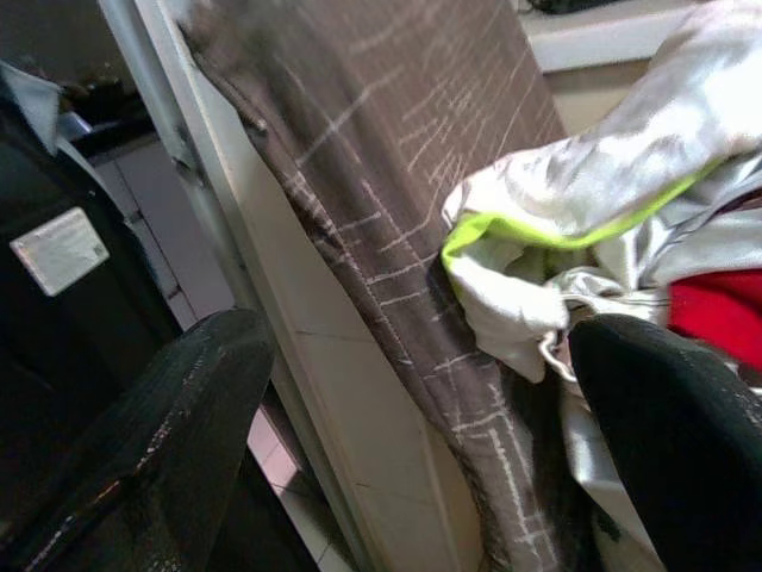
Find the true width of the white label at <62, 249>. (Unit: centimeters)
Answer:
approximately 5.8cm
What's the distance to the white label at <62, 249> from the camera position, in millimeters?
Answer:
approximately 367mm
